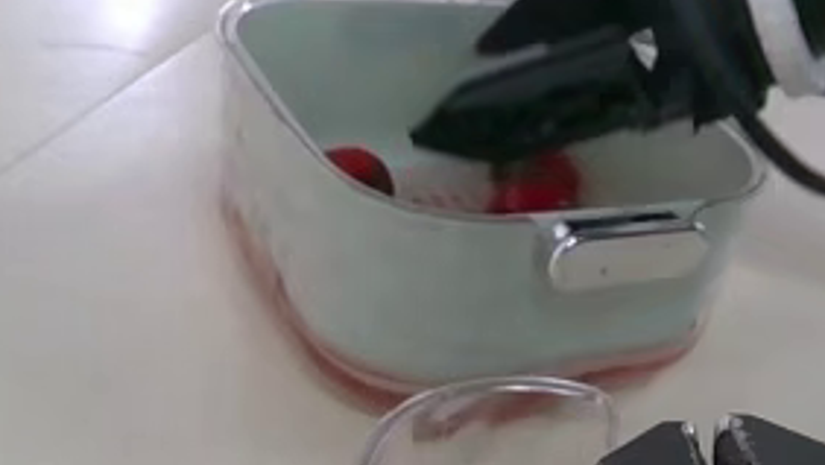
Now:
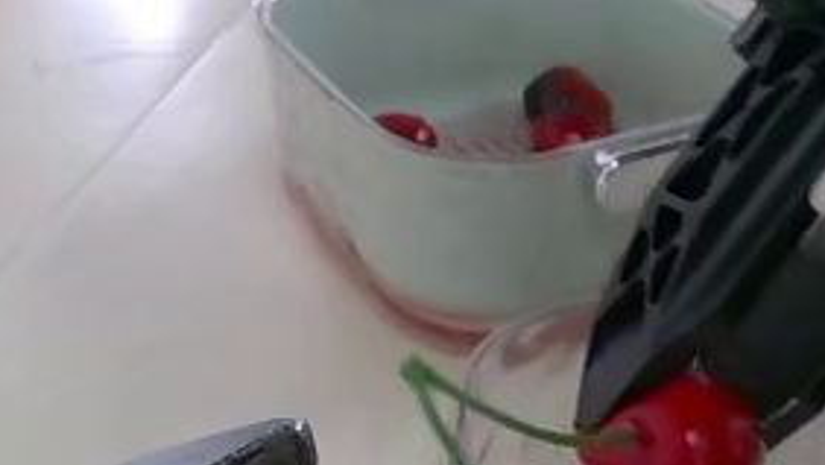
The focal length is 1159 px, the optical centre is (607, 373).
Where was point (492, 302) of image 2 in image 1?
[421, 366]
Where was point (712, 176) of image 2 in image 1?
moved
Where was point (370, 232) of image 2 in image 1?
[300, 271]
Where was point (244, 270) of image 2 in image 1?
[161, 290]
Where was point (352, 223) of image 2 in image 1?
[284, 258]
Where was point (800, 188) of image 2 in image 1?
moved
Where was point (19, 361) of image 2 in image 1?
out of view
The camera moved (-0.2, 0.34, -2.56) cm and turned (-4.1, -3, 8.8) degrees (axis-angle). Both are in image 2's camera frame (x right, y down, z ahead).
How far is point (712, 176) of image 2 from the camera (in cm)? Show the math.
Match in image 1: it moved, so can't triangulate
Depth by eye ~ 18.3 cm
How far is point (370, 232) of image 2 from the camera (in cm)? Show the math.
Match in image 1: (300, 271)
Lens distortion: small
Without the rotation = (300, 271) rotated by (4.1, 3, -8.8) degrees = (344, 232)
Disparity in x = 344 - 370 = -26 px
Pixels from centre = 344 - 607 = -263 px
Depth = (focal length * move right - pixels from centre * move ahead) / disparity = (1159 * (-0.2) - (-263) * (-2.56)) / (-26) = (-231.8 - 673.28) / (-26) = -905.08 / (-26) = 34.8 cm
